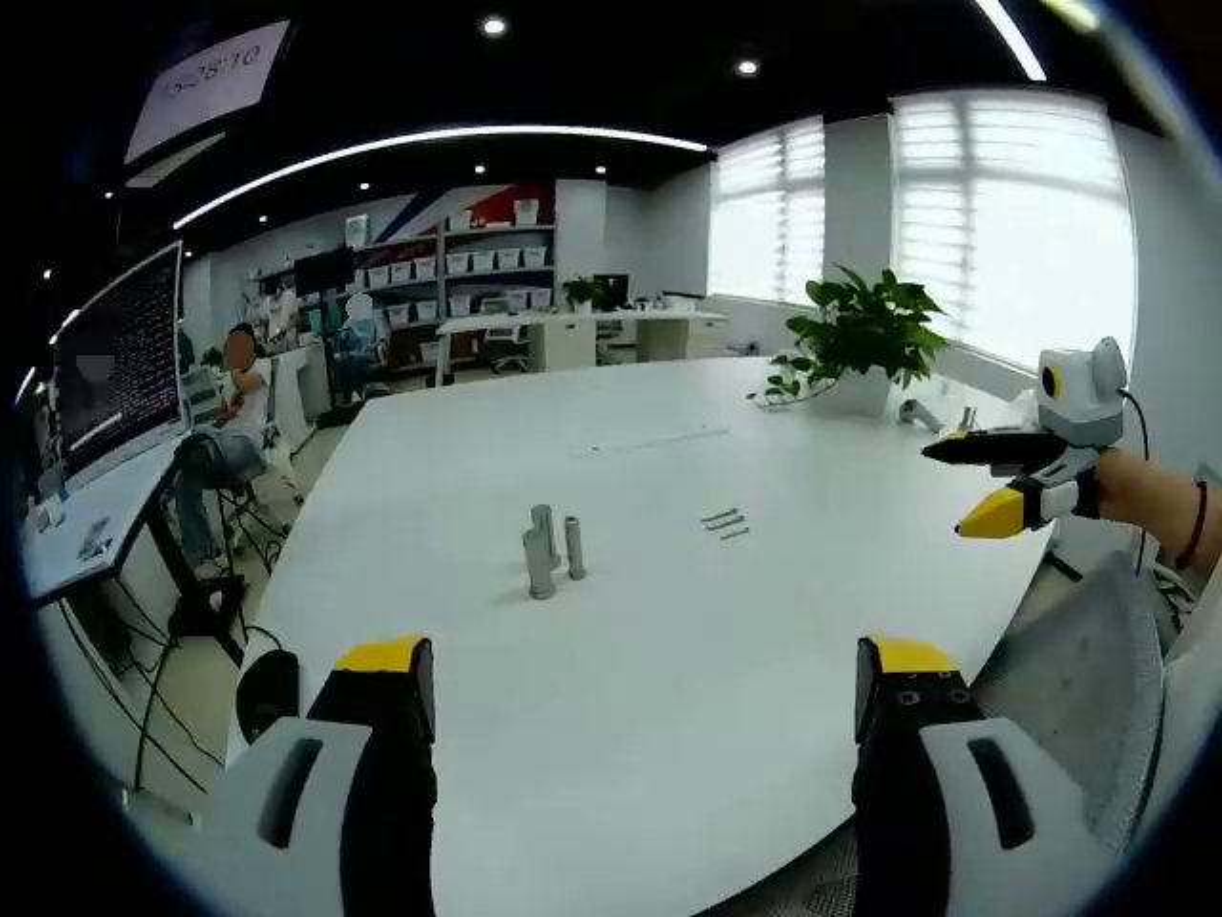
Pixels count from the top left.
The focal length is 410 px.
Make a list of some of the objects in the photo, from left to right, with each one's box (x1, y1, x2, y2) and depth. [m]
1. white desk: [258, 359, 1048, 917], 0.355 m
2. black computer monitor: [294, 246, 355, 296], 2.455 m
3. white storage bin: [416, 300, 437, 321], 4.236 m
4. white desk: [435, 309, 726, 388], 2.998 m
5. white storage bin: [496, 248, 521, 269], 4.421 m
6. white storage bin: [514, 199, 538, 225], 4.266 m
7. gray metal cylinder: [523, 527, 556, 600], 0.339 m
8. gray metal cylinder: [565, 516, 586, 581], 0.365 m
9. white window blind: [708, 118, 825, 304], 3.113 m
10. green potted plant: [764, 266, 947, 416], 0.779 m

